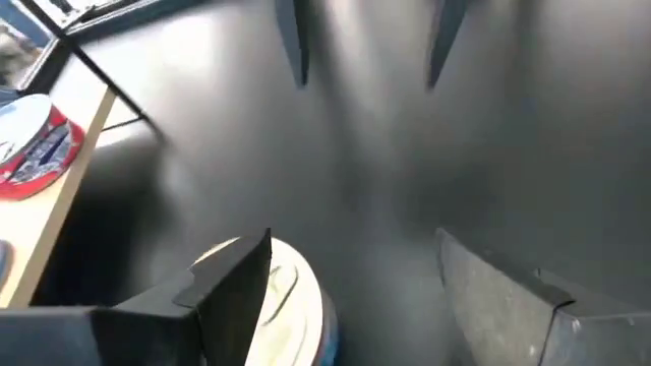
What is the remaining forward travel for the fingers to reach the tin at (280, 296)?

2.7 cm

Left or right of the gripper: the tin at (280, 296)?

left

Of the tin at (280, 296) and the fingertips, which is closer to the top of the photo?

the fingertips

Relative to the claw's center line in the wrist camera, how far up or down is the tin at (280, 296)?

4.3 cm down

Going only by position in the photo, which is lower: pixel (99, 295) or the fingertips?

pixel (99, 295)

